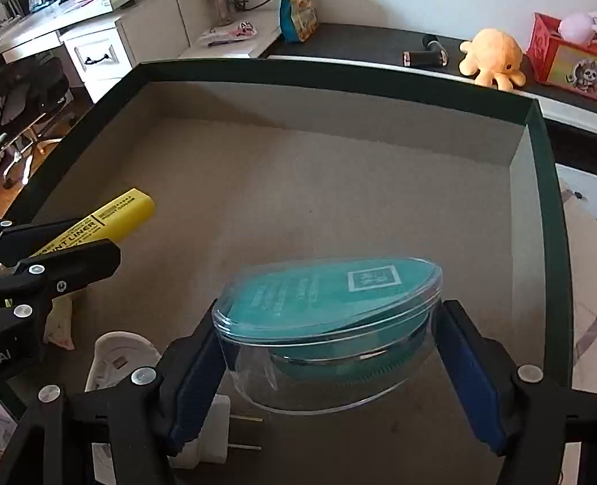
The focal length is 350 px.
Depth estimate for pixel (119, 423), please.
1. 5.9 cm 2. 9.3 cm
1
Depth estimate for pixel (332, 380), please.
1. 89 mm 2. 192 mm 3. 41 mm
1
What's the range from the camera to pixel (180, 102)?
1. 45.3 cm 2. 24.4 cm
2
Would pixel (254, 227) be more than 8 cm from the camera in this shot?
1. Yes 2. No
1
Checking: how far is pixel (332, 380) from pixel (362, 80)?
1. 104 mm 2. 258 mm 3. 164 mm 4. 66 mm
3
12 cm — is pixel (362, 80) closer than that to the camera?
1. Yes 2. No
2
